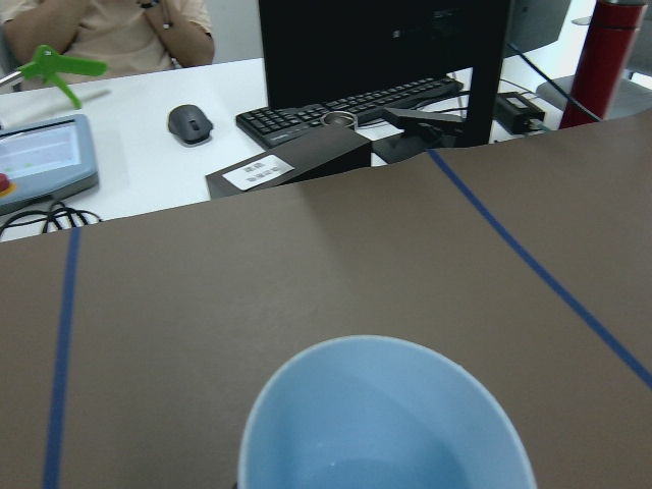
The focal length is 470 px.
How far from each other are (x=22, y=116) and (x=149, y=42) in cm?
39.7

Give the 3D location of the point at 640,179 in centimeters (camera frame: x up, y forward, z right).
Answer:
(7.0, 52.1, 34.9)

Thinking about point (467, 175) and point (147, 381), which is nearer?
point (147, 381)

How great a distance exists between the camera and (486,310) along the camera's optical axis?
0.381 metres

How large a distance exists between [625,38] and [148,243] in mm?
671

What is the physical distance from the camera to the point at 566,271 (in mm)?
413

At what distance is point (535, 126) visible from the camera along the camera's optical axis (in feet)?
2.585

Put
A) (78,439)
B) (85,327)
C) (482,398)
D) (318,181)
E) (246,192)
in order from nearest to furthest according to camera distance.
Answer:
(482,398) < (78,439) < (85,327) < (318,181) < (246,192)

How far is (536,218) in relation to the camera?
0.470 m

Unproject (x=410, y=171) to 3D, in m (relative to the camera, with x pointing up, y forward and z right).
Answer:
(0.081, 0.537, 0.096)

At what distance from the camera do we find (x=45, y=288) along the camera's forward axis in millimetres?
409

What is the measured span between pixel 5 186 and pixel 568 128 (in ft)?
2.482

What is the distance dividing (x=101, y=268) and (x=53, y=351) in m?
0.092

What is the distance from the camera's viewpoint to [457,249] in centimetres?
43.8

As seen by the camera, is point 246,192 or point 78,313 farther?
point 246,192

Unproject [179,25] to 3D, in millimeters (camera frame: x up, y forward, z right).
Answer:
(541, 1169, -365)

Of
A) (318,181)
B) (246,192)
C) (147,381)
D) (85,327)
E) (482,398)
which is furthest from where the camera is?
(246,192)

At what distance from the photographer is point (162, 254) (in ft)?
1.445

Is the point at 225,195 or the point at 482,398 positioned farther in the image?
the point at 225,195

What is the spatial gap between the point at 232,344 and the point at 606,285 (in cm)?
31.6

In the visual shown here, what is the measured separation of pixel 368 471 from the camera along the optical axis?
0.659 ft

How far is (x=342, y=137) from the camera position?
667mm

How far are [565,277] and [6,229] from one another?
66.3 centimetres
